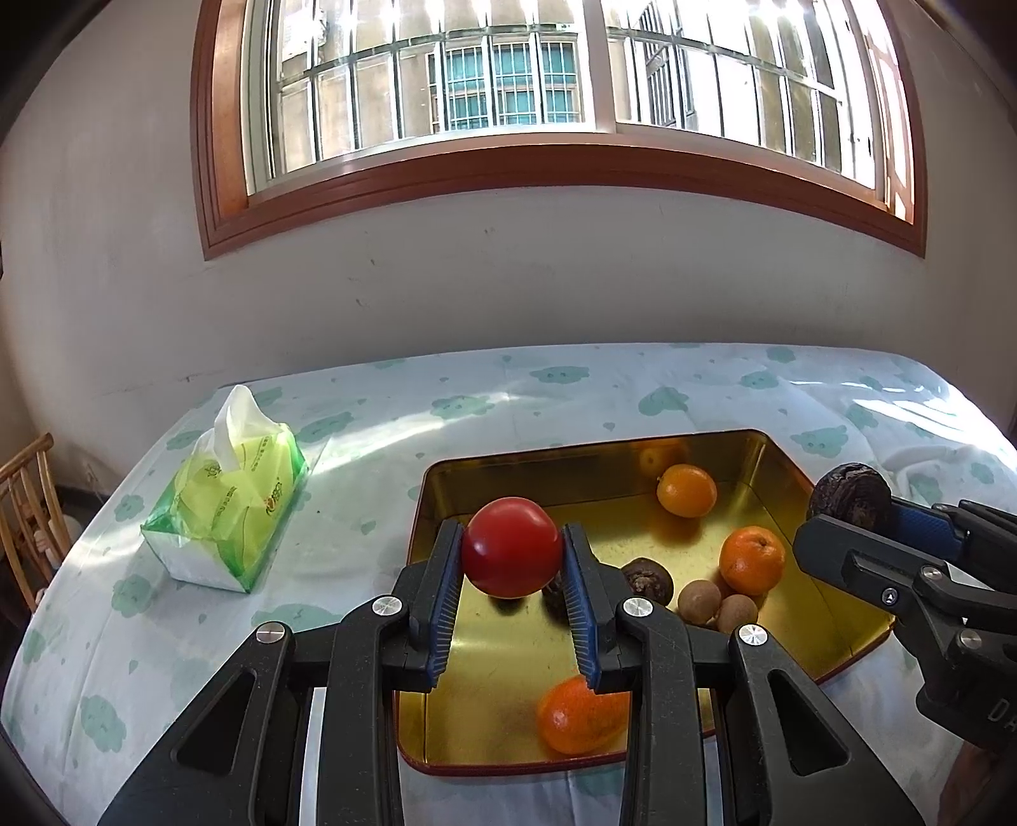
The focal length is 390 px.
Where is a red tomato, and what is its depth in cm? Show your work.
Position in the image: (510, 543)
Edge pixels: (474, 585), (546, 513)
Apparent size = sqrt((546 - 474)**2 + (585 - 513)**2) = 102 px
Real size ~ 3.0 cm
Distance = focal length * real size / apparent size = 390 * 3.0 / 102 = 11.5 cm
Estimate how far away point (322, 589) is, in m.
0.211
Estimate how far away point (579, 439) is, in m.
0.333
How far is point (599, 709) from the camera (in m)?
0.117
